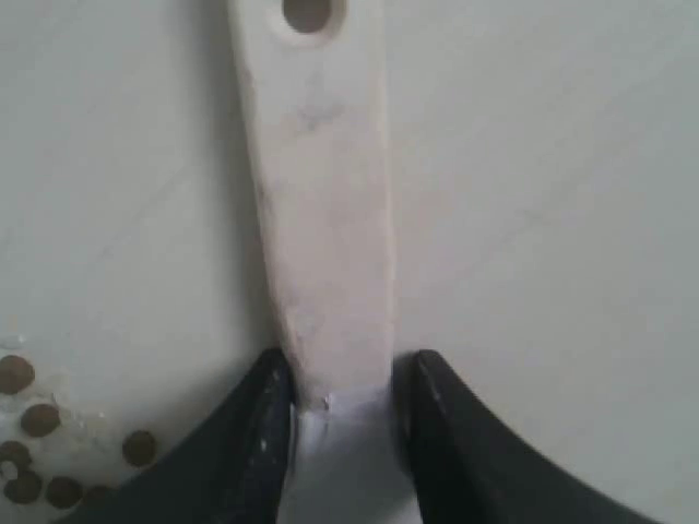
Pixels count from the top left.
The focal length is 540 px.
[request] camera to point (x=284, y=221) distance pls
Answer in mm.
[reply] Around 93mm.
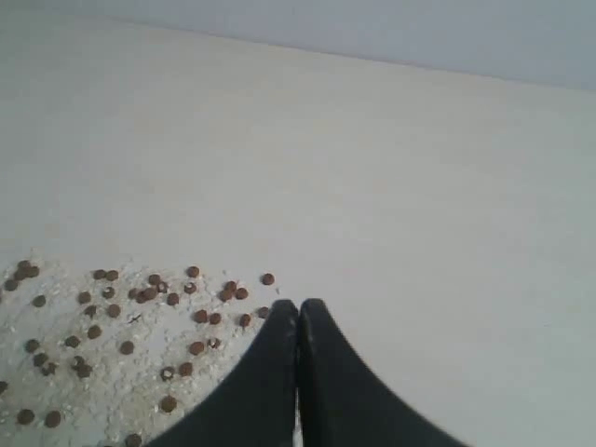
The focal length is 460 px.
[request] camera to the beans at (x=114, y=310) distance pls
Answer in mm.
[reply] Around 294mm.
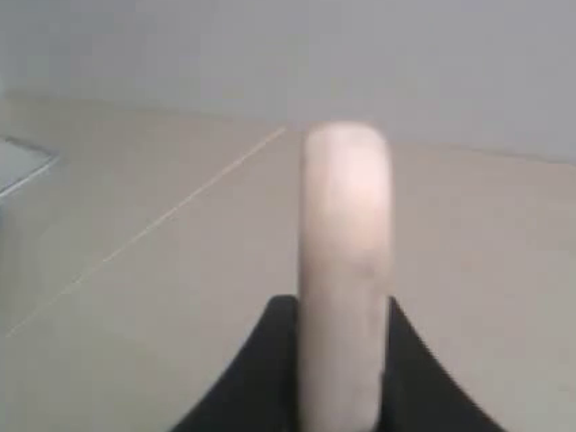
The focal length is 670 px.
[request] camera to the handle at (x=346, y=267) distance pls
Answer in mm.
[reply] Around 81mm.
